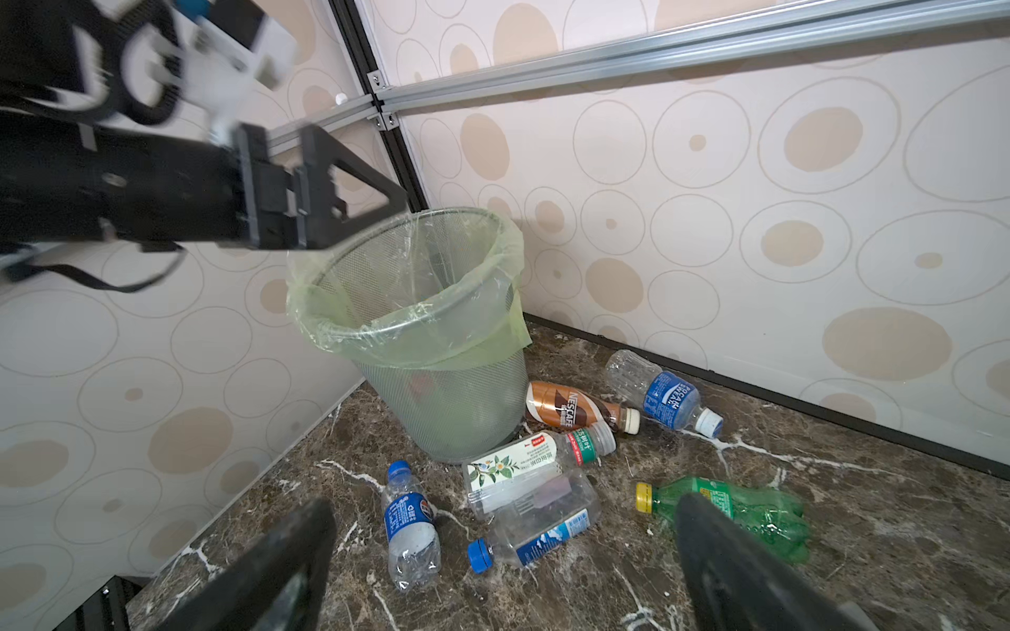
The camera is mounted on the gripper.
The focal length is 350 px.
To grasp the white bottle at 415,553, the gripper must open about 5.6 cm.
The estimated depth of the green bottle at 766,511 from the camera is 35.7 cm.
